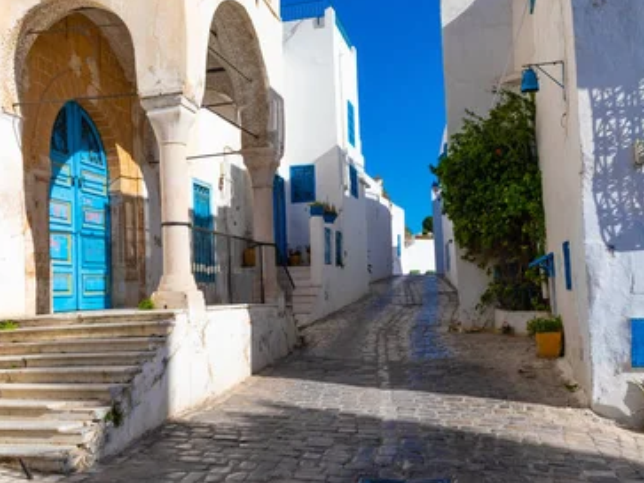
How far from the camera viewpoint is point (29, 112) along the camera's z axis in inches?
340

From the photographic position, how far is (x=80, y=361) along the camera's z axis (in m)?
6.58

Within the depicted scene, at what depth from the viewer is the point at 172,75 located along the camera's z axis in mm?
7682

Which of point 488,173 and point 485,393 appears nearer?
point 485,393

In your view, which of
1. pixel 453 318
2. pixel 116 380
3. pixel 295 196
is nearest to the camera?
pixel 116 380

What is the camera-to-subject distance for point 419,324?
1464cm

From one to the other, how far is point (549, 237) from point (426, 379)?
3075mm

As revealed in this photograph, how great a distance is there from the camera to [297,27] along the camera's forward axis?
61.2 ft

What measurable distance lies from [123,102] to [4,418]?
6041 millimetres

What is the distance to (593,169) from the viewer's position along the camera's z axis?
22.8 feet

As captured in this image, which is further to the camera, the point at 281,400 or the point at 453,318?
the point at 453,318

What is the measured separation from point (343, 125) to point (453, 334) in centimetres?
805

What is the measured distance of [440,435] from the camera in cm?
613

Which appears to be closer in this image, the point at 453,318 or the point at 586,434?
the point at 586,434

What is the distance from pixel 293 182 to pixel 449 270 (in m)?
9.78

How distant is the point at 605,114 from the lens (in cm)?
697

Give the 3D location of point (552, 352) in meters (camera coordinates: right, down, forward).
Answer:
(3.07, 1.48, 9.38)

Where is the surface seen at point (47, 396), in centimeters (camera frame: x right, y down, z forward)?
(-245, 139, 604)

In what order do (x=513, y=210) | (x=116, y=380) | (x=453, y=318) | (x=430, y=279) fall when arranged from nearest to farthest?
(x=116, y=380), (x=513, y=210), (x=453, y=318), (x=430, y=279)

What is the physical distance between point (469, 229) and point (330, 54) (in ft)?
25.5

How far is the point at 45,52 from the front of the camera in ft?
29.4

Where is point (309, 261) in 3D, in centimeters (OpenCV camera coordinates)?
(-30, 49, 1630)

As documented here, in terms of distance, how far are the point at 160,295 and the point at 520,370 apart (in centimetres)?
464
